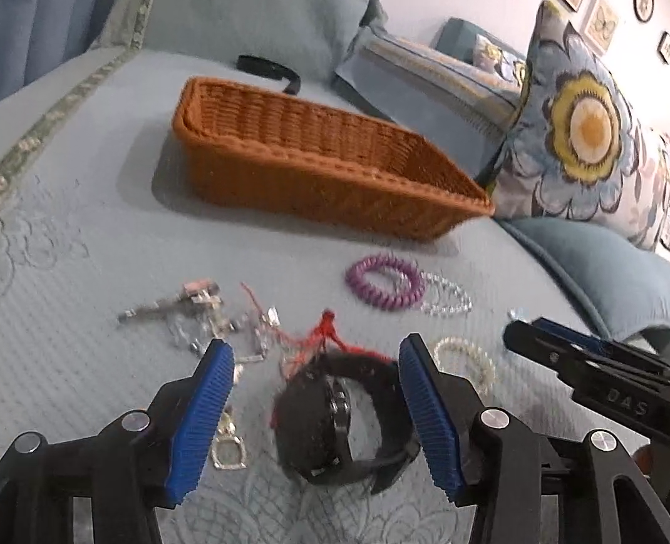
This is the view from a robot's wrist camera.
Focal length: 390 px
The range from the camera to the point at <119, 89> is 46 cm.
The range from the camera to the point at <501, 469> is 6 cm.
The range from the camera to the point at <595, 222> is 57 cm.
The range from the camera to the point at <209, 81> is 35 cm.
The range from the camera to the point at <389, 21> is 125 cm.
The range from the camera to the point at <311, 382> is 15 cm.
